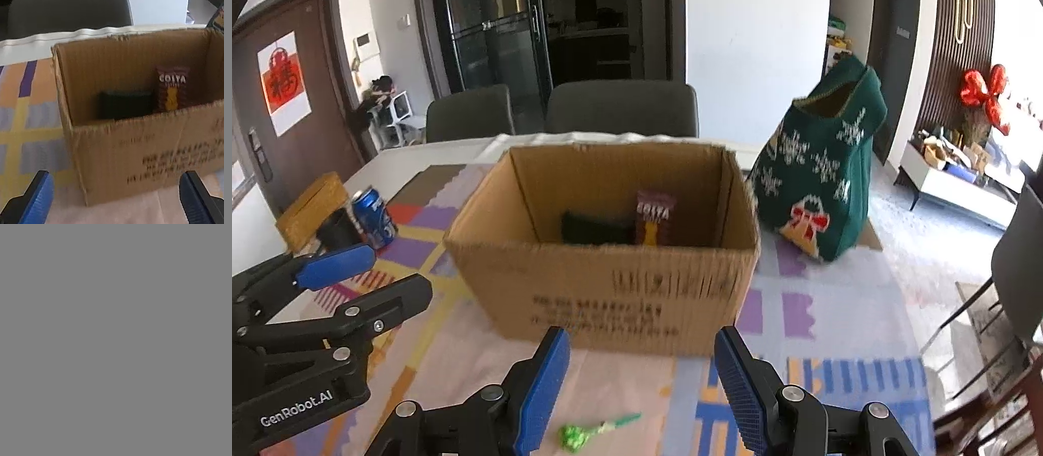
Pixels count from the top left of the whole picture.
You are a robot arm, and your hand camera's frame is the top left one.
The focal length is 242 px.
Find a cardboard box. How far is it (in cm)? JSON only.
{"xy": [158, 144], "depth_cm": 22.0}
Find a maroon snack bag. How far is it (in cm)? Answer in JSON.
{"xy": [172, 90], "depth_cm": 34.0}
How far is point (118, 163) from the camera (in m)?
0.23
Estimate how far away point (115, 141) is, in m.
0.20
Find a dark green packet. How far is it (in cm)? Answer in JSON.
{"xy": [125, 104], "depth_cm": 35.8}
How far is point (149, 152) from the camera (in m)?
0.23
